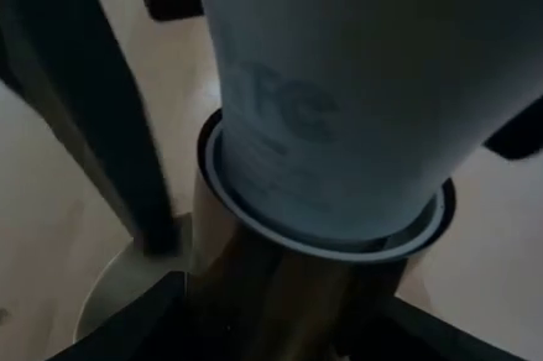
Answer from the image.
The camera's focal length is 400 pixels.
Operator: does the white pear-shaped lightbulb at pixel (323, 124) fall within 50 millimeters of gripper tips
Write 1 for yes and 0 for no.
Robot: 0
